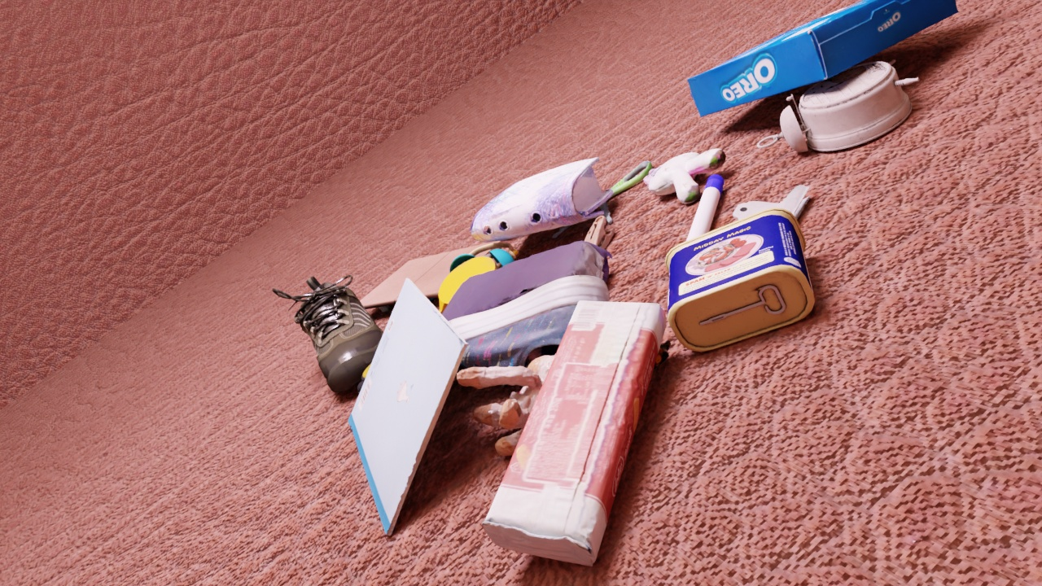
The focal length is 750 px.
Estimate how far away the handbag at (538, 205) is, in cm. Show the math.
Endpoints: (470, 227), (606, 191)
Physical size ≈ 18.2 cm
Size in pixels = √((606 − 470)² + (227 − 191)²) = 141 px
Distance = focal length × physical size / size in pixels = 750 × 18.2 / 141 = 96.8 cm
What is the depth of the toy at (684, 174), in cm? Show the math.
Endpoints: (650, 191), (723, 150)
Physical size ≈ 10.0 cm
Size in pixels = √((723 − 650)² + (191 − 150)²) = 84 px
Distance = focal length × physical size / size in pixels = 750 × 10.0 / 84 = 89.3 cm
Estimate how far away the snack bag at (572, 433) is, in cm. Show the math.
Endpoints: (617, 301), (537, 557)
Physical size ≈ 19.9 cm
Size in pixels = √((617 − 537)² + (557 − 301)²) = 268 px
Distance = focal length × physical size / size in pixels = 750 × 19.9 / 268 = 55.7 cm
